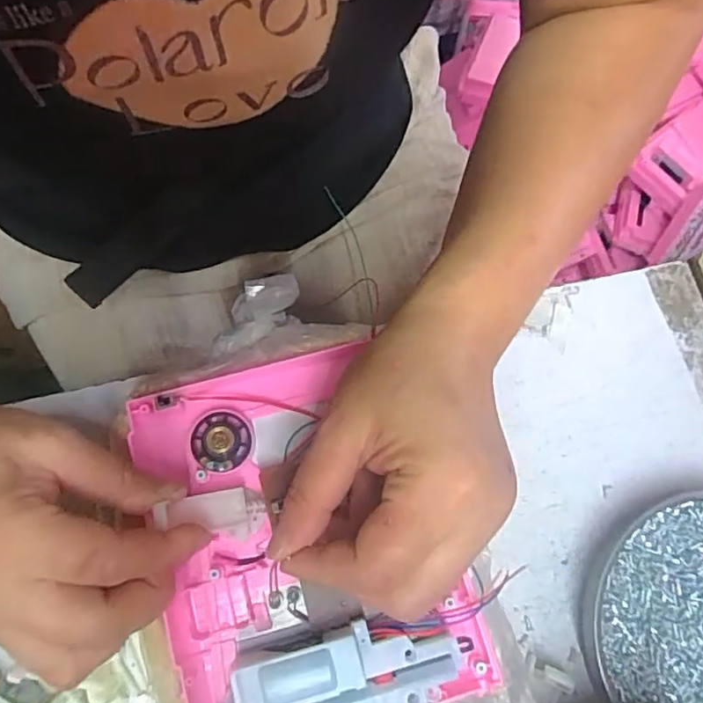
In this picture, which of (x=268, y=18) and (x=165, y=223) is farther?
(x=165, y=223)

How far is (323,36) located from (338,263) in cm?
20.1

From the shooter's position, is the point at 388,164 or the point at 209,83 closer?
the point at 209,83

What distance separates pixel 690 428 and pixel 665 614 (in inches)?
4.03

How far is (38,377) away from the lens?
3.190 ft

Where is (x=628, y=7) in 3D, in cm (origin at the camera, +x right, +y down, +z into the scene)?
(12.6, -15.7, 28.3)

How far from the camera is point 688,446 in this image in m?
0.33

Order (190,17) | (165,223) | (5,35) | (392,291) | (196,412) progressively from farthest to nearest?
(392,291)
(165,223)
(196,412)
(190,17)
(5,35)

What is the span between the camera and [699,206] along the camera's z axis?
27.52 inches

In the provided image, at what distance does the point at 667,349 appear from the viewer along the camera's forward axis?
342 mm

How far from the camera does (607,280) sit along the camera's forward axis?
35.1cm

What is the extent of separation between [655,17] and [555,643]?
301 mm

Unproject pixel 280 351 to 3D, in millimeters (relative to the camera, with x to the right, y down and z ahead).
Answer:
(-36, 0, 286)

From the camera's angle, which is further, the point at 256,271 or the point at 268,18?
the point at 256,271

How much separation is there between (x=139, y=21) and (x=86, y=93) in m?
0.04

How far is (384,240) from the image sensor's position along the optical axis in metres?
0.42

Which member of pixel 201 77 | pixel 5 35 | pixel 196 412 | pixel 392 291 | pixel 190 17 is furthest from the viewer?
pixel 392 291

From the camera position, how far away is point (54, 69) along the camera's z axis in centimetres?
19.3

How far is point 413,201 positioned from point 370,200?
0.100ft

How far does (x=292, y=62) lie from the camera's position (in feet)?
0.78

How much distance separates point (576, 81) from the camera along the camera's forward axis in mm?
281

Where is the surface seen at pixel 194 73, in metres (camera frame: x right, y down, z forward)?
(-0.059, -0.103, 0.217)

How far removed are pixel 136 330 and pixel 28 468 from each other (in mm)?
174
